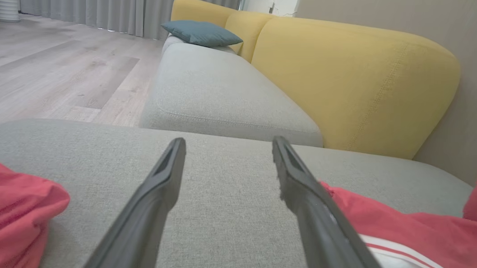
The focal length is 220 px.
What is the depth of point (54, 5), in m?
2.922
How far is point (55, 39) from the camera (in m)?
2.086
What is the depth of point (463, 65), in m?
0.660
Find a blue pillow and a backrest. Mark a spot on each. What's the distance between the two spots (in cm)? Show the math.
Blue pillow: pixel (200, 33), depth ≈ 156.9 cm
Backrest: pixel (368, 77), depth ≈ 62.8 cm
Offset in the image plane ≈ 79.2 cm
Depth offset = 156.9 - 62.8 = 94.1 cm
Distance = sqrt(offset in the image plane^2 + depth offset^2) = sqrt(79.2^2 + 94.1^2) = 123.0 cm
